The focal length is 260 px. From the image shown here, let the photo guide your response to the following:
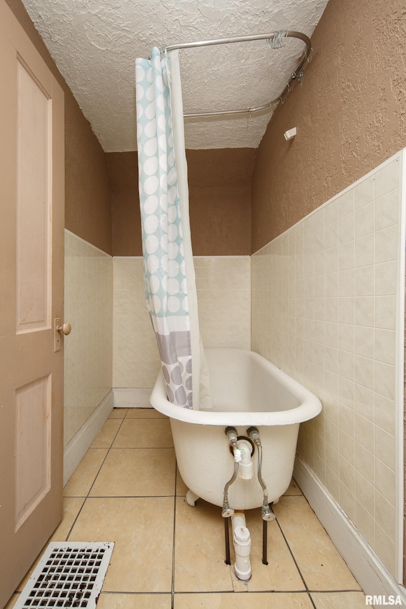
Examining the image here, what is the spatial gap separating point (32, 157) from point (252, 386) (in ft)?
5.69

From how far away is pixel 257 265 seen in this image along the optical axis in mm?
2127

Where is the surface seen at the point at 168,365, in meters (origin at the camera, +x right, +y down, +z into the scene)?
(-0.15, 0.27, 1.12)

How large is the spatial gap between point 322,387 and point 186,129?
5.98 feet

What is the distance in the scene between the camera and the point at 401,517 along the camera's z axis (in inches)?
27.0

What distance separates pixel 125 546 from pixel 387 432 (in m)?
1.00

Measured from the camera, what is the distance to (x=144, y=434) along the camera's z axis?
180 centimetres

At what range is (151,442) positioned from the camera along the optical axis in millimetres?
1692

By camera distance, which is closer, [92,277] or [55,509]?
[55,509]

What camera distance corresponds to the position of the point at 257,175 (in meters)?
2.11

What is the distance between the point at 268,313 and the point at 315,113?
3.76ft

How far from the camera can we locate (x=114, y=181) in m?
2.27

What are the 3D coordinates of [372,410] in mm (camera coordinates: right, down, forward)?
(526, 327, 798)

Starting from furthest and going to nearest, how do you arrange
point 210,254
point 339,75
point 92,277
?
point 210,254, point 92,277, point 339,75

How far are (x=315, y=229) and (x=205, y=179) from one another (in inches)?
56.9

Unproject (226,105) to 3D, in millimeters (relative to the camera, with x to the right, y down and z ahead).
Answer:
(146, -1221, 1582)

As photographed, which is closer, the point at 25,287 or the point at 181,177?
the point at 25,287

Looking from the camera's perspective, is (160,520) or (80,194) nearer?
(160,520)

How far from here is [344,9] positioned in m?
0.93

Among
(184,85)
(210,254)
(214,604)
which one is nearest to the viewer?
(214,604)

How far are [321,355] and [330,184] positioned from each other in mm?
703

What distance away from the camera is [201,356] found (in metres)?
1.21

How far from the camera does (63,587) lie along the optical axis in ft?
2.68
